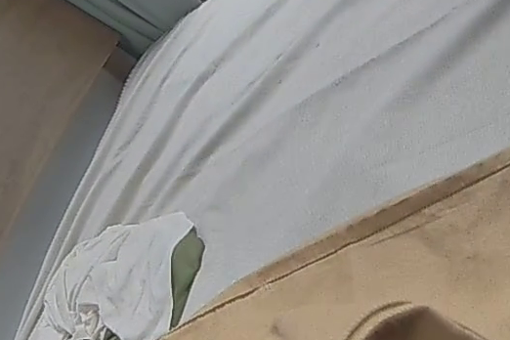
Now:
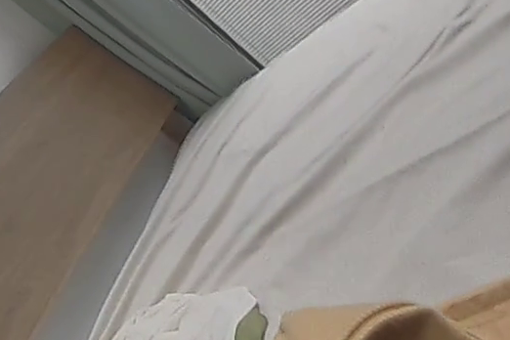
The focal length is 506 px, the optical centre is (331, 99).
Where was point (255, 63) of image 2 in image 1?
out of view
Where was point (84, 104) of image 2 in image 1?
[23, 43]
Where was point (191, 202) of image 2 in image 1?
[133, 136]
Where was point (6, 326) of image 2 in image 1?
out of view
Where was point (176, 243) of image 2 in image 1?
[118, 177]
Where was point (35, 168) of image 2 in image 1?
out of view
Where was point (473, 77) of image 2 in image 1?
out of view
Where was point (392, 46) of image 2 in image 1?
out of view
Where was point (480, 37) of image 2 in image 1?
out of view
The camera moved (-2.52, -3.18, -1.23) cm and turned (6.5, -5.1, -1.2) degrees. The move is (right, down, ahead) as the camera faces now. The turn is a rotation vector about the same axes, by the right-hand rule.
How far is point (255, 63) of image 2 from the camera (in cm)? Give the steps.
In image 1: out of view, so can't triangulate
Depth by eye ≈ 144.3 cm
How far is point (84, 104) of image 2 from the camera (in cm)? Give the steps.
In image 1: (23, 43)
Lens distortion: too large to triangulate
Depth by eye ≈ 126.8 cm
